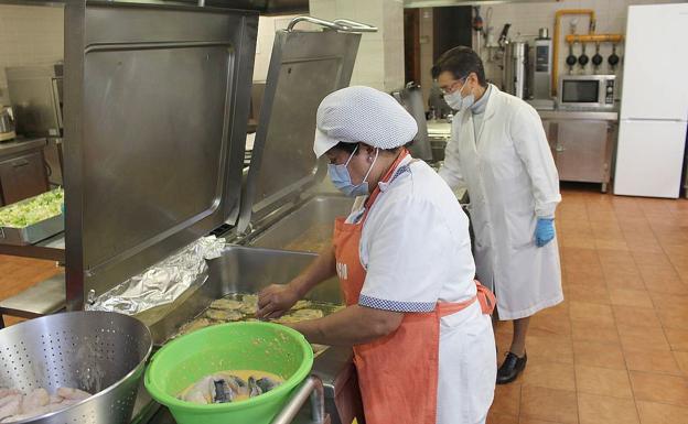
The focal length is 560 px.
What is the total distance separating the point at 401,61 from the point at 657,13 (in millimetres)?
2421

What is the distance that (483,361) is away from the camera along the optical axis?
1399mm

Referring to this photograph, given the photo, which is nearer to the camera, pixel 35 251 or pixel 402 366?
pixel 402 366

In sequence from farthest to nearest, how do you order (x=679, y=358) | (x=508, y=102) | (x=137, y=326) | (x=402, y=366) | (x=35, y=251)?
1. (x=679, y=358)
2. (x=508, y=102)
3. (x=35, y=251)
4. (x=402, y=366)
5. (x=137, y=326)

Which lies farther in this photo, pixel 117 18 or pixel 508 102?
pixel 508 102

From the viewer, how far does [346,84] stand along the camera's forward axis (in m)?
2.54

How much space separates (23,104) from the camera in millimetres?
4766

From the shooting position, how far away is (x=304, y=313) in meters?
1.77

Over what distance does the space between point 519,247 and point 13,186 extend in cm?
393

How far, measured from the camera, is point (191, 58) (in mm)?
1588

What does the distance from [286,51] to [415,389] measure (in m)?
1.09

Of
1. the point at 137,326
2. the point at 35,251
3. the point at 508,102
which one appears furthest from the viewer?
the point at 508,102

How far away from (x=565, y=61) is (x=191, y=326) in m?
5.23

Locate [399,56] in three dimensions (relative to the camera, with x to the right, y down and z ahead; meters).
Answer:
(0.38, -1.06, 3.86)

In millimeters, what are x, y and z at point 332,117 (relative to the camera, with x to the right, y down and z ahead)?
(-24, -195, 1160)

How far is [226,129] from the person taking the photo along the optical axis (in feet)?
6.27

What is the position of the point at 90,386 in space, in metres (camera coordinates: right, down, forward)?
(-0.50, 0.35, 1.12)

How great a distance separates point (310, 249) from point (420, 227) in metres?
1.21

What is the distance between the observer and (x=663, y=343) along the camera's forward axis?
2.82 m

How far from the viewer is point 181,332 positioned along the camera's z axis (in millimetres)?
1671

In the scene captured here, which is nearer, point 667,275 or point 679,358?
point 679,358

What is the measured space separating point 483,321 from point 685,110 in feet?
14.7

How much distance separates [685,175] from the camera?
512 centimetres
